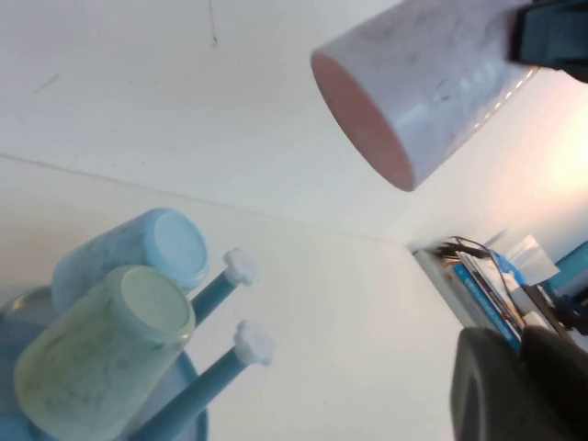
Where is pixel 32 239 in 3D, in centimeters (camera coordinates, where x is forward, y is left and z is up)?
(50.2, 23.2, -1.0)

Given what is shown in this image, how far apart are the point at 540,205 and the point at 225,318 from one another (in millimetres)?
928

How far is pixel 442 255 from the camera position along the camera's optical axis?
1204 millimetres

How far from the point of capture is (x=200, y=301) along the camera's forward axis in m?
0.413

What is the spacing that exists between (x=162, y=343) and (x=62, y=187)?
0.348m

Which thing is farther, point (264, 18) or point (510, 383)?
point (264, 18)

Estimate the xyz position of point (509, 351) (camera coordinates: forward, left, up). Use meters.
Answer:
(0.099, -0.039, -0.022)

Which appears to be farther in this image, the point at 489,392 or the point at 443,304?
the point at 443,304

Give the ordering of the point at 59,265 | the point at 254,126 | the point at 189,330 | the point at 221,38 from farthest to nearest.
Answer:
the point at 254,126
the point at 221,38
the point at 59,265
the point at 189,330

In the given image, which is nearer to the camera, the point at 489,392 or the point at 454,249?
the point at 489,392

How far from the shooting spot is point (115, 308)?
0.282m

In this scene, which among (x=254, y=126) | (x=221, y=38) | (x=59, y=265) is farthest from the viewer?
(x=254, y=126)

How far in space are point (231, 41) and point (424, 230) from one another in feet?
2.118

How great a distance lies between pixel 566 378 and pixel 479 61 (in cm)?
18.0

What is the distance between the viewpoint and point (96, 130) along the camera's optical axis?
55.3 centimetres

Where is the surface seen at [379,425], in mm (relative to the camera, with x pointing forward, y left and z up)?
(653, -104, -232)

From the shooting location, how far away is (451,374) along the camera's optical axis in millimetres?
883

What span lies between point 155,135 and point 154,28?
128 mm

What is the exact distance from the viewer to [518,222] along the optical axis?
1283 millimetres

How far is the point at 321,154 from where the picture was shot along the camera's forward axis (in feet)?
2.454

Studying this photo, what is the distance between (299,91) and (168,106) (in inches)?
6.10

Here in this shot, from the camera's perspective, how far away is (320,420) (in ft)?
1.926

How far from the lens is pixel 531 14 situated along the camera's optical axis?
0.233 m
